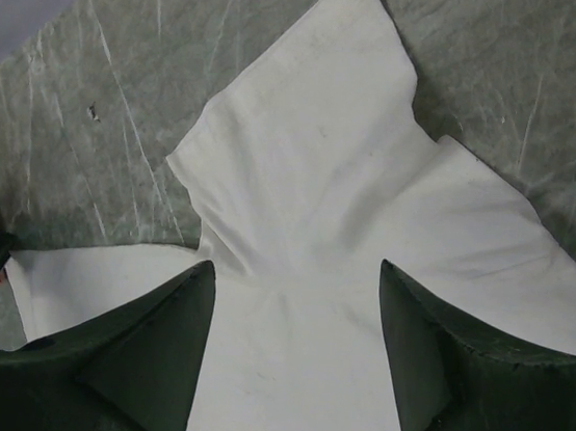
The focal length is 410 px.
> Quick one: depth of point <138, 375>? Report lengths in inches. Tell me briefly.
Looking through the camera, point <138, 375> is about 3.4 inches away.
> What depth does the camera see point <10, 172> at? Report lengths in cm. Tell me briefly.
The range from the camera to point <10, 172> is 48.5 centimeters.
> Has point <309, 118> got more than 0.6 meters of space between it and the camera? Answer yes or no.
No
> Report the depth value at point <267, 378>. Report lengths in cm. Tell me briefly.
From the lens, point <267, 378> is about 30.5 centimeters away.
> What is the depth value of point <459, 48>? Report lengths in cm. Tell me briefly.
The camera is separated from point <459, 48> by 18.3 centimeters.
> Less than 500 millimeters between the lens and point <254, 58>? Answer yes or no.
Yes
